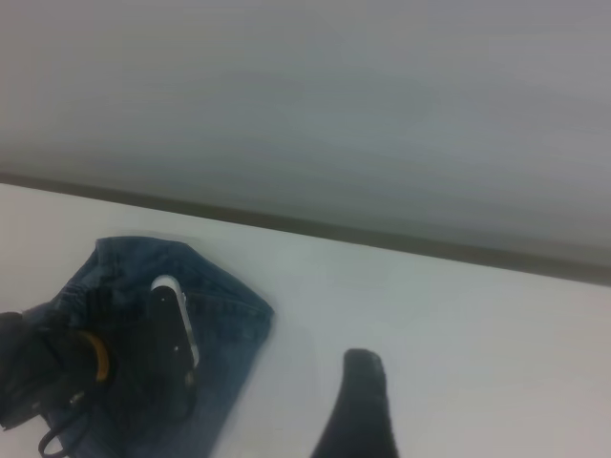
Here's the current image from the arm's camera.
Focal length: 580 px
Input: In the actual world, the surface at <86, 47> is how far from the surface at <571, 435>?
a: 283 millimetres
b: 417 millimetres
c: 615 millimetres
d: 191 millimetres
Output: c
Input: Please tell me whether the surface at <455, 190> or the surface at <210, 21> is farther from the camera.
a: the surface at <210, 21>
b: the surface at <455, 190>
Output: b
Input: What is the true 3D distance from the surface at <280, 54> to the surface at <455, 190>?
a: 177 millimetres
b: 116 millimetres
c: 269 millimetres
d: 409 millimetres
Output: c
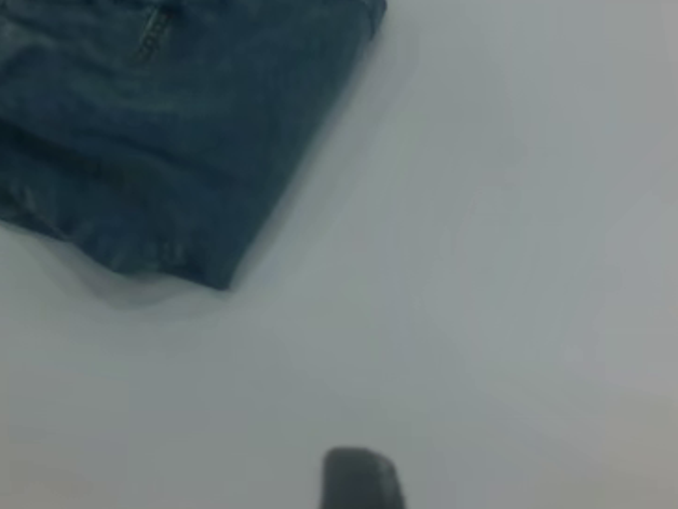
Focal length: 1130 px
Input: In the actual world, the surface at <278, 73> is how far from the surface at <213, 222>?
a: 273 millimetres
b: 100 millimetres
c: 60 millimetres
d: 165 millimetres
Output: b
Input: Please tell me whether the surface at <278, 73> or the surface at <462, 455> is farther from the camera.
a: the surface at <462, 455>
b: the surface at <278, 73>
Output: b
Input: What is the true 3D distance from the surface at <462, 455> to the surface at <321, 159>?
a: 175 millimetres
b: 307 millimetres
Output: a
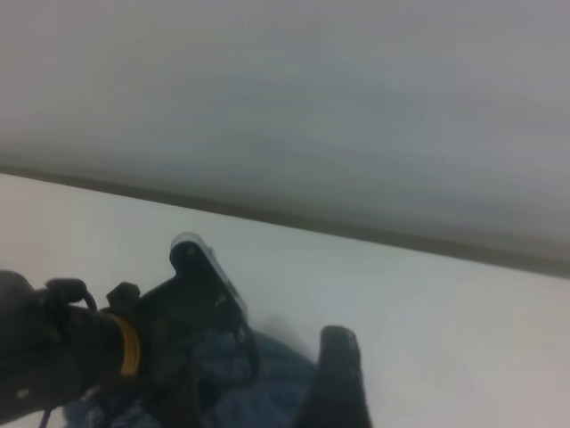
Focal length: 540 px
Input: In the actual world, the surface at <482, 199> is how far from the surface at <287, 163>?
a: 251 millimetres
b: 160 millimetres
Output: a
Input: Please tell me whether the surface at <537, 102> or the surface at <287, 163> is farther from the camera.
a: the surface at <287, 163>
b: the surface at <537, 102>
Output: a
Input: What is the true 3D distance from the surface at <537, 102> to the surface at <37, 180>?
a: 716 millimetres
b: 1056 millimetres
c: 1559 millimetres
Output: a
